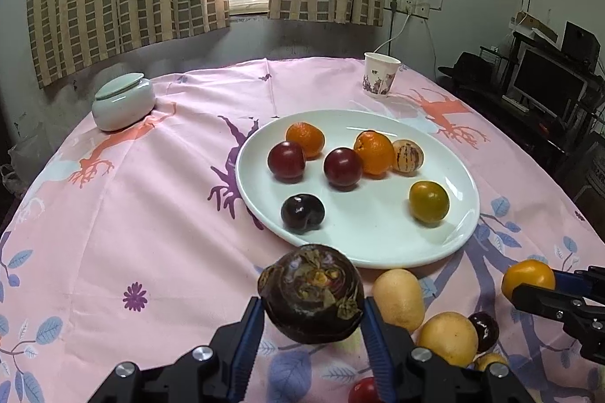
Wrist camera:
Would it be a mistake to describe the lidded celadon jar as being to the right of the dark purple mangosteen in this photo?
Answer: Yes
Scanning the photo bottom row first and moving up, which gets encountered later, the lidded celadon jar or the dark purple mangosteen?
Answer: The lidded celadon jar
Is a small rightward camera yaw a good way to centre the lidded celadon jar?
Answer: No
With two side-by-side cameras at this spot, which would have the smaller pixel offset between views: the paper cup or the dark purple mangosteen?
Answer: The paper cup
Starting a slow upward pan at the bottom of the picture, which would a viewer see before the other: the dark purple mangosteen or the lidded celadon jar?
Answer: The dark purple mangosteen
